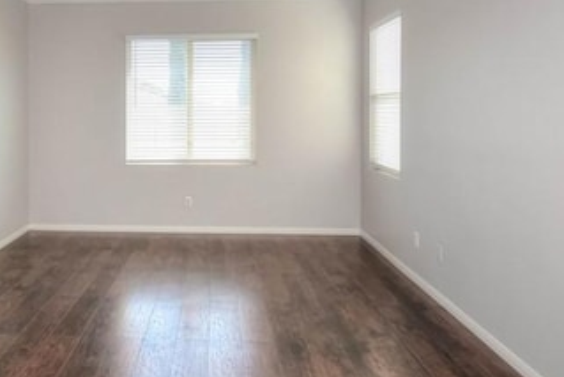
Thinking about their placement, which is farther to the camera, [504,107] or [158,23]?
[158,23]

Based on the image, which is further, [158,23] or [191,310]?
[158,23]

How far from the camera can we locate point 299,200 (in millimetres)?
5667

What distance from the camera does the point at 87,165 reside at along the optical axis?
5.29 metres

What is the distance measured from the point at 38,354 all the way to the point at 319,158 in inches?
145

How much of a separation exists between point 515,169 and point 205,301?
6.98 ft

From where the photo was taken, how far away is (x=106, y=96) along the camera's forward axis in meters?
5.21

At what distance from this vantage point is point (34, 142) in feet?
16.9

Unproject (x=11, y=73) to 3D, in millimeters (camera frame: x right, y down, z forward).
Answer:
(-2843, -1191, 4576)

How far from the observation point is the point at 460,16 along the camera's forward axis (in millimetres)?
3407

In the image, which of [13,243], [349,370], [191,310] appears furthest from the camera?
[13,243]

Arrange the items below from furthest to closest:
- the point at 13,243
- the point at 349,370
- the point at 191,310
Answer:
the point at 13,243
the point at 191,310
the point at 349,370

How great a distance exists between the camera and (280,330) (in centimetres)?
326

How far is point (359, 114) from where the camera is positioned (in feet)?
18.4

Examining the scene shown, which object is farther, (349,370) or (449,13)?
(449,13)

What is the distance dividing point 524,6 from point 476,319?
6.13 ft

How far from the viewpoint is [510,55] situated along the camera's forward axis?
291 centimetres

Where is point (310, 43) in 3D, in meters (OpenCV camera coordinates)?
(0.29, -1.62, 5.41)

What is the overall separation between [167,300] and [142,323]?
0.42m

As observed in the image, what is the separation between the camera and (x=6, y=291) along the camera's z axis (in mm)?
3516

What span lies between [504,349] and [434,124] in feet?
5.09

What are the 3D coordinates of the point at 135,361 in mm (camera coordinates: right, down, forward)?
(-819, 938, 2698)

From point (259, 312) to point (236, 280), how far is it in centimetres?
65
